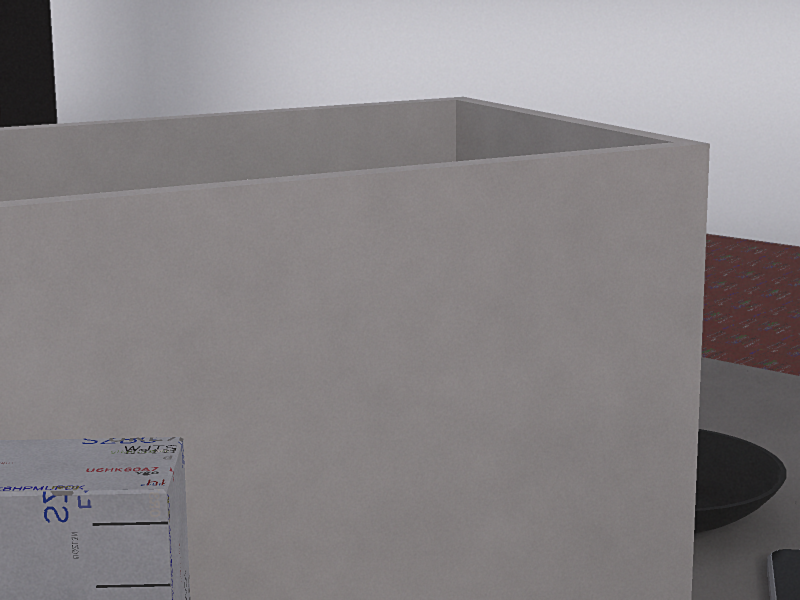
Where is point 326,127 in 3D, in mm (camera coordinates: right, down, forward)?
(-36, -84, 753)

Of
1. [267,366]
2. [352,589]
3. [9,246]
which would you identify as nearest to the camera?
[9,246]

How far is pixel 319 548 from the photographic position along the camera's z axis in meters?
0.579

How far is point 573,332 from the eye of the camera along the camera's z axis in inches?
24.12

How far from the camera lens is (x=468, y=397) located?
59.6 centimetres

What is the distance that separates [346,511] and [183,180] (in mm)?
214

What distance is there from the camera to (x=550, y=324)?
60.7 centimetres

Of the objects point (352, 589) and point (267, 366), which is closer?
point (267, 366)

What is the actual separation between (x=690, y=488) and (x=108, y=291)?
10.82 inches

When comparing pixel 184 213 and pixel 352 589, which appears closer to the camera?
pixel 184 213

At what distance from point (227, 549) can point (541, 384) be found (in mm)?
141

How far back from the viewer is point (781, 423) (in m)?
0.970

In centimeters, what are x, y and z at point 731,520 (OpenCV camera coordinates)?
(16.6, 11.1, 77.4)

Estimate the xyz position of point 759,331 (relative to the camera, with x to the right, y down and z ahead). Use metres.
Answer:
(1.013, 0.089, 4.353)

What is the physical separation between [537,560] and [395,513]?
0.073m

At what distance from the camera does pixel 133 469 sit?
1.278 feet

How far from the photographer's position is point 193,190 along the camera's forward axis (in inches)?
20.70

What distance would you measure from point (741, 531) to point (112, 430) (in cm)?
39.3

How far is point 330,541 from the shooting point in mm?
580

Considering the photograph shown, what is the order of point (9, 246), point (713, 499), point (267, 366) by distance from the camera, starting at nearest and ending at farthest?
point (9, 246), point (267, 366), point (713, 499)

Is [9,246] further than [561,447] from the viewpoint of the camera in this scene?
No

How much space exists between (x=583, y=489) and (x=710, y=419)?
14.48 inches

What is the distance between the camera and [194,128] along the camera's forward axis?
0.722 m
